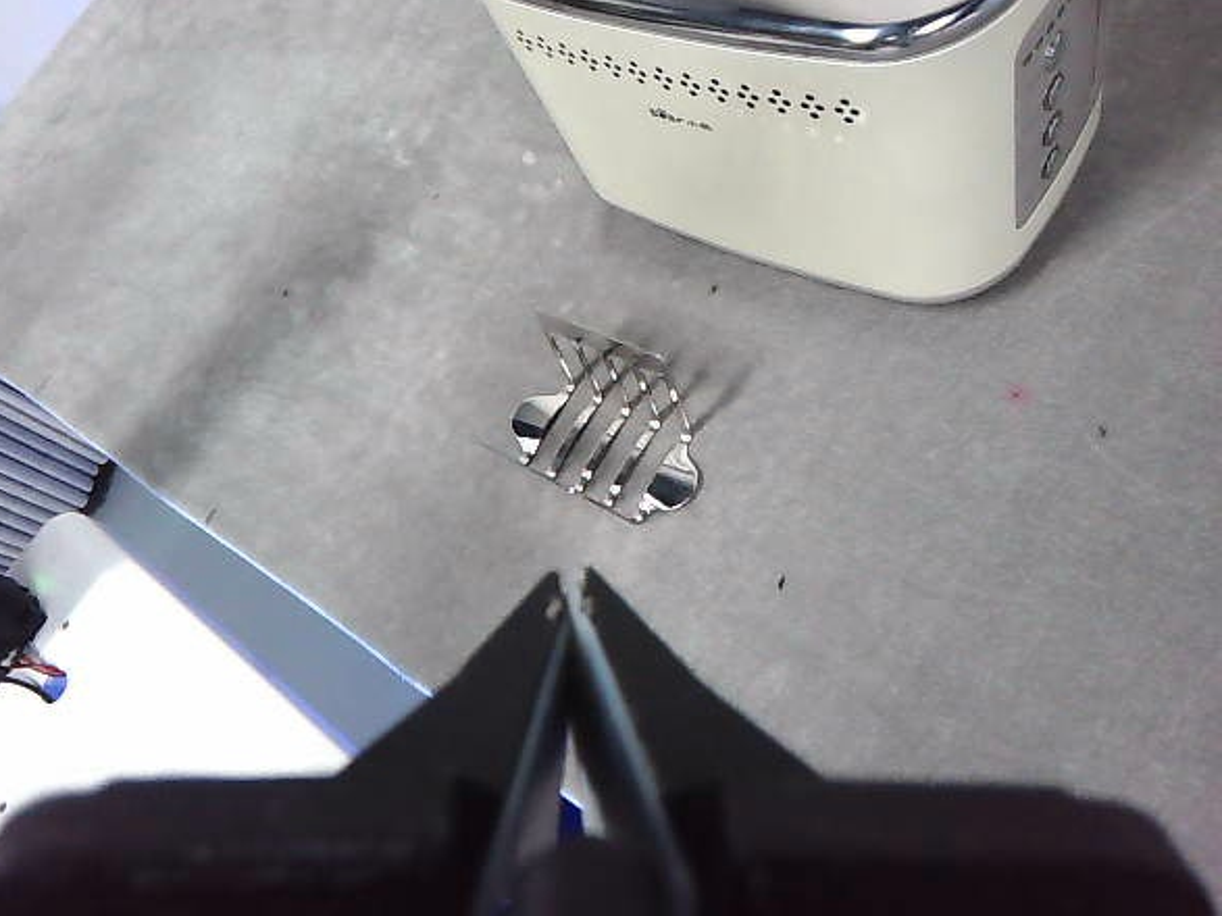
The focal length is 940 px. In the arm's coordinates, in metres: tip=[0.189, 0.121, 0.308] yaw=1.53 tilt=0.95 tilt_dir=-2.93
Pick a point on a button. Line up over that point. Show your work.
Button: pixel (1058, 40)
Going straight down, the gripper lands at: (824, 868)
Offset right in the image ≈ 0.129 m
Offset up in the image ≈ 0.253 m
Image right, in the arm's axes = (cos(yaw), sin(yaw)) = (cos(1.53), sin(1.53)) = (0.041, 0.999)
Image up, in the arm's axes = (-sin(yaw), cos(yaw)) = (-0.999, 0.041)
Move = offset right × image right + offset up × image up = 0.129 × (0.041, 0.999) + 0.253 × (-0.999, 0.041) = (-0.247, 0.139) m
Goal = tip + move = (0.189, 0.121) + (-0.247, 0.139) = (-0.058, 0.260) m
Length of the move = √((-0.247)² + 0.139²) = 0.283 m
Lined up before the move (within 0.02 m)? 0.283 ≥ 0.02, so no
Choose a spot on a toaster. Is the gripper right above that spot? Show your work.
Toaster: pixel (869, 115)
Going straight down, the gripper lands at: (824, 868)
Offset right in the image ≈ 0.060 m
Offset up in the image ≈ 0.227 m
Image right, in the arm's axes = (cos(yaw), sin(yaw)) = (cos(1.53), sin(1.53)) = (0.041, 0.999)
Image up, in the arm's axes = (-sin(yaw), cos(yaw)) = (-0.999, 0.041)
Move = offset right × image right + offset up × image up = 0.060 × (0.041, 0.999) + 0.227 × (-0.999, 0.041) = (-0.224, 0.069) m
Goal = tip + move = (0.189, 0.121) + (-0.224, 0.069) = (-0.035, 0.190) m
Length of the move = √((-0.224)² + 0.069²) = 0.234 m
Lined up (within 0.02 m)? 0.234 ≥ 0.02, so no
